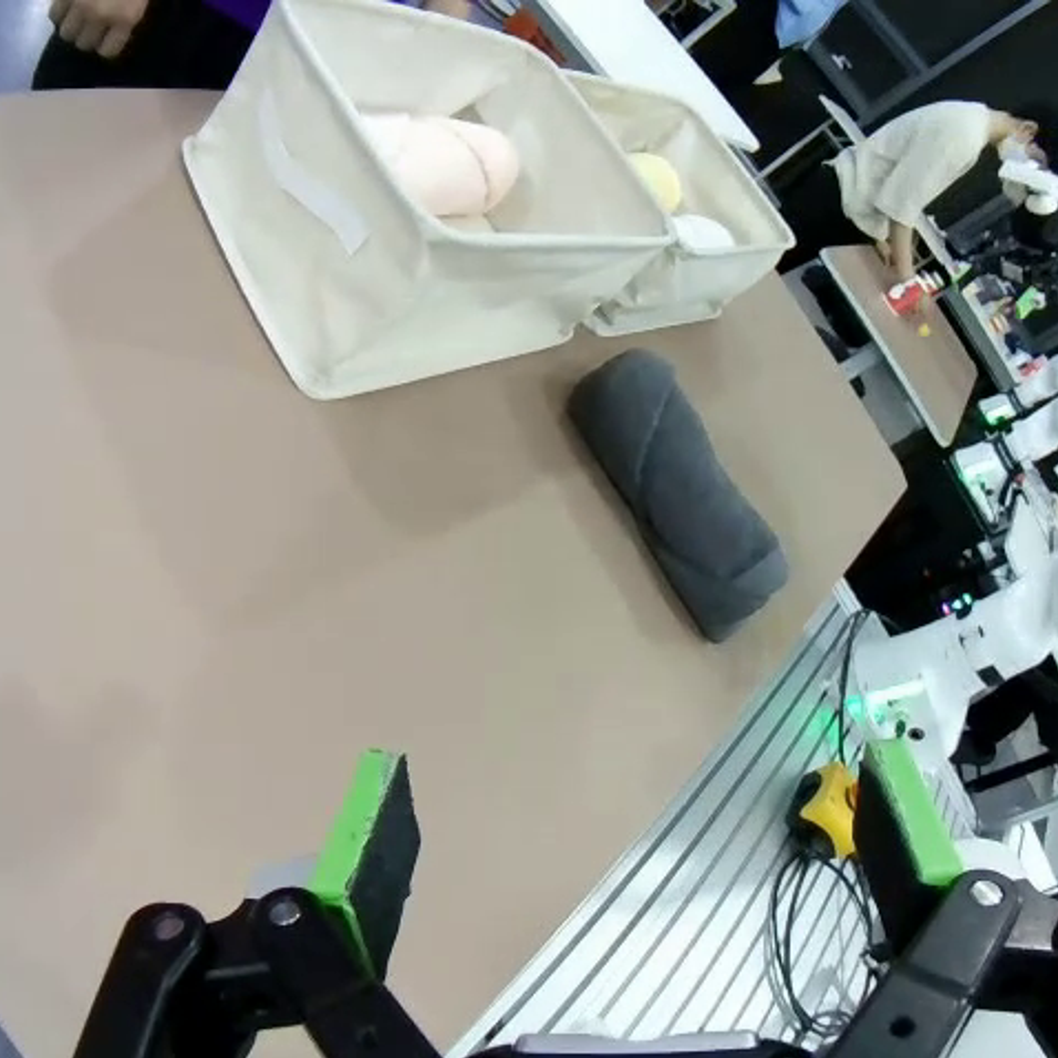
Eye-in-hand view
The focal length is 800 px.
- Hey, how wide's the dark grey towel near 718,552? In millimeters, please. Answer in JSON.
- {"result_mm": 72}
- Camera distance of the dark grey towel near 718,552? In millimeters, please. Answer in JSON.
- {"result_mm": 562}
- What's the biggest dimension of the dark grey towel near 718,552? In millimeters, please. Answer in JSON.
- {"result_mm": 207}
